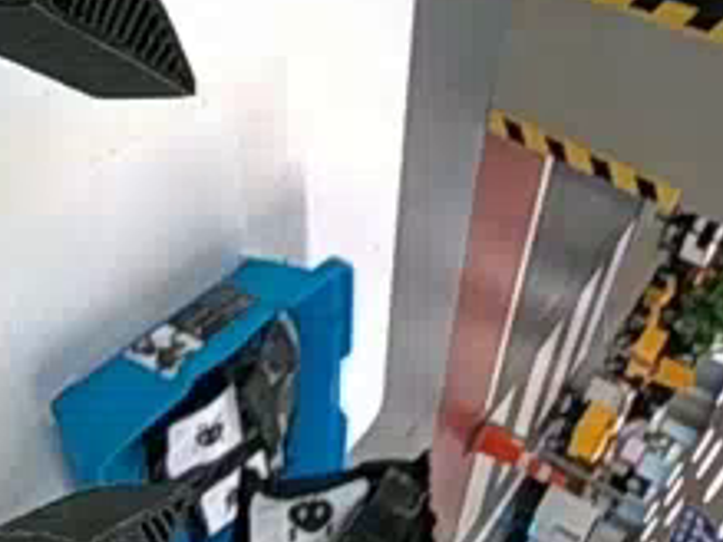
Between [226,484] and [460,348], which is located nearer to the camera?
[226,484]

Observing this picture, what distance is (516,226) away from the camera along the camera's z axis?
3.908 metres

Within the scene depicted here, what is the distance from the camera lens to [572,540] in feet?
26.931

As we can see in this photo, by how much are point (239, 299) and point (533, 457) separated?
4.839 meters

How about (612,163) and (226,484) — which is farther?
(612,163)

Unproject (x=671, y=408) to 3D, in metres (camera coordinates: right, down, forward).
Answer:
(4.766, 2.108, 10.448)

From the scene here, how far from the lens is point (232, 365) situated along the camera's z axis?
1.802 feet

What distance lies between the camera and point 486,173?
323.5 cm

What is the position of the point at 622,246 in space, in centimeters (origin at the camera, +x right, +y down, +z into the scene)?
(260.3, -25.1, 689.3)

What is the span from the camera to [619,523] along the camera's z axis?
9.492m

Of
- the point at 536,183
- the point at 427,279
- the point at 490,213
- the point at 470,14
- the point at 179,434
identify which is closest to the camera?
the point at 179,434

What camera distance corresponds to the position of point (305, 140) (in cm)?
55.4

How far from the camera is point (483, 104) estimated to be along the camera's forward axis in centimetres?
272.0

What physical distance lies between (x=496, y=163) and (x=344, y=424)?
8.880ft

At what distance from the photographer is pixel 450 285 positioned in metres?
3.356

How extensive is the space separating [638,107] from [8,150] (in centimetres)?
236.9

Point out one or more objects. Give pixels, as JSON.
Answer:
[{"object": "white label", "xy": [308, 527]}]

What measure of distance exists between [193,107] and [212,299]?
13.5cm
